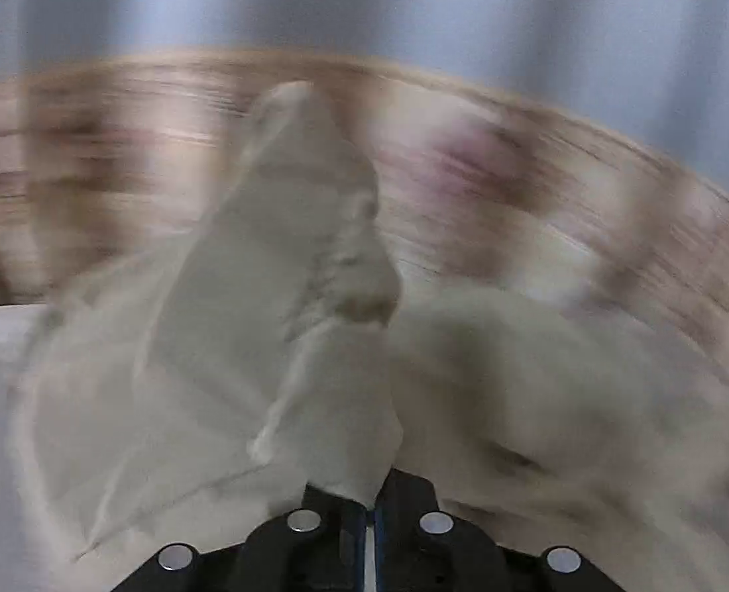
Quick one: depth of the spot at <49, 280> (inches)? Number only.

15.0

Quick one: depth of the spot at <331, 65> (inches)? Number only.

14.5

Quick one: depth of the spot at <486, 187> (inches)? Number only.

17.2

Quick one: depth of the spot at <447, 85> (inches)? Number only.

15.1

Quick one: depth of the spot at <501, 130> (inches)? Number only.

15.8

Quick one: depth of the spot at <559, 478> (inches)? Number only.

11.0

